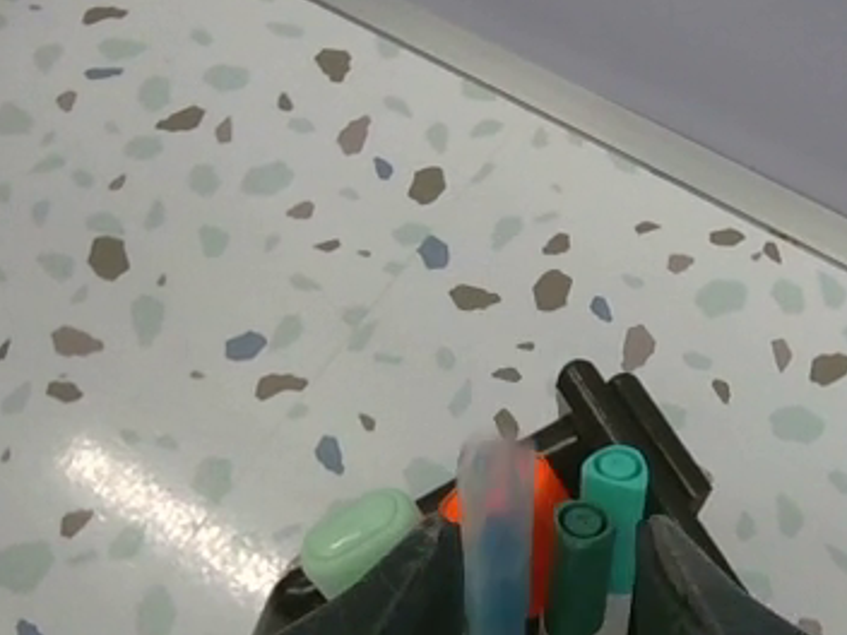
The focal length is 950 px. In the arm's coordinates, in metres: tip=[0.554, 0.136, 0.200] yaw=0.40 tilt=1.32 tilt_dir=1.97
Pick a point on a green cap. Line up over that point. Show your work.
Green cap: at (585, 537)
Spot straight below the gripper: (543, 576)
Error right in the picture ≈ 0.007 m
Error up in the picture ≈ 0.007 m
Picture right, in the arm's axes = (cos(yaw), sin(yaw)) = (cos(0.40), sin(0.40)) = (0.921, 0.389)
Picture up, in the arm's axes = (-sin(yaw), cos(yaw)) = (-0.389, 0.921)
Move = error right × picture right + error up × picture up = 0.007 × (0.921, 0.389) + 0.007 × (-0.389, 0.921) = (0.004, 0.009) m
New position = tip + move = (0.554, 0.136) + (0.004, 0.009) = (0.558, 0.145) m
Distance to move = √(0.004² + 0.009²) = 0.010 m
Lined up to begin with (within 0.02 m)? 0.010 < 0.02, so yes
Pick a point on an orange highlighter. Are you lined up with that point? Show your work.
Orange highlighter: at (552, 494)
Spot straight below the gripper: (543, 576)
Error right in the picture ≈ 0.001 m
Error up in the picture ≈ 0.019 m
Picture right, in the arm's axes = (cos(yaw), sin(yaw)) = (cos(0.40), sin(0.40)) = (0.921, 0.389)
Picture up, in the arm's axes = (-sin(yaw), cos(yaw)) = (-0.389, 0.921)
Move = error right × picture right + error up × picture up = 0.001 × (0.921, 0.389) + 0.019 × (-0.389, 0.921) = (-0.006, 0.018) m
New position = tip + move = (0.554, 0.136) + (-0.006, 0.018) = (0.548, 0.154) m
Distance to move = √((-0.006)² + 0.018²) = 0.019 m
Lined up (within 0.02 m)? 0.019 < 0.02, so yes
